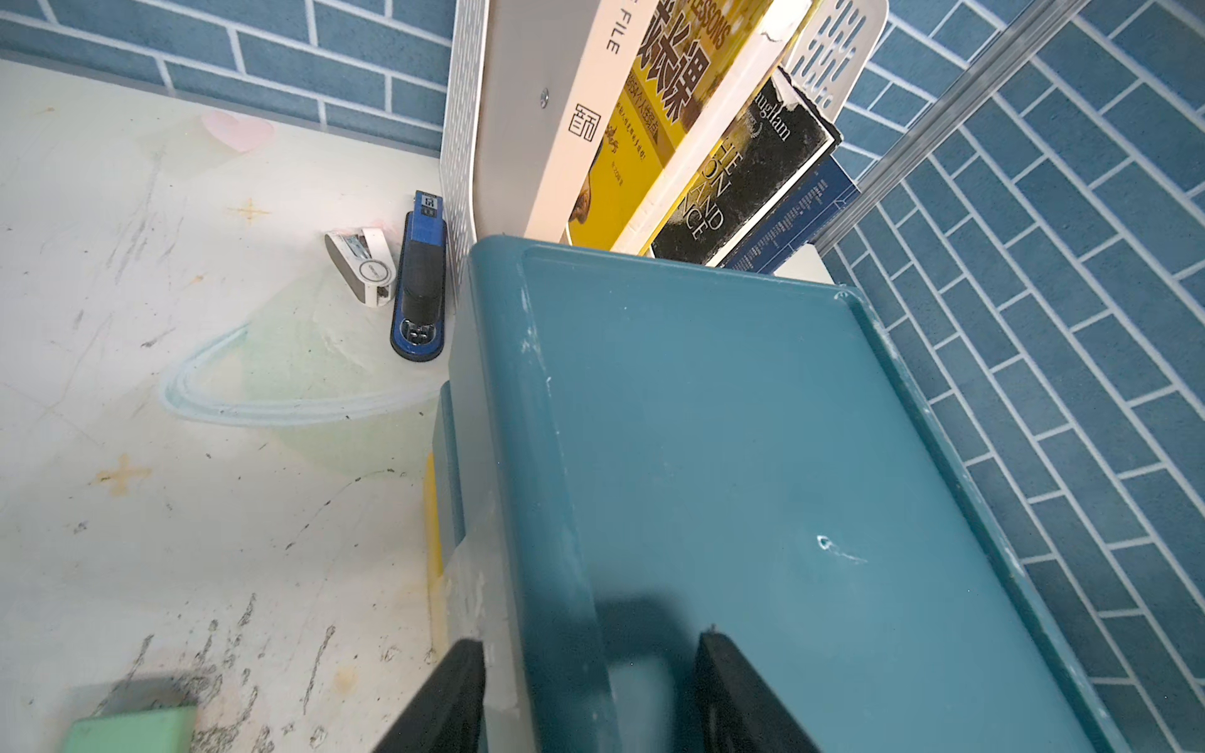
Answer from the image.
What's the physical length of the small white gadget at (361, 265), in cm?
6.8 cm.

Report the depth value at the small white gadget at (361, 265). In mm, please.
342 mm.

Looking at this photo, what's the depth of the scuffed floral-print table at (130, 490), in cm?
24.6 cm.

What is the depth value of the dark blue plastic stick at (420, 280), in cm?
33.2 cm.

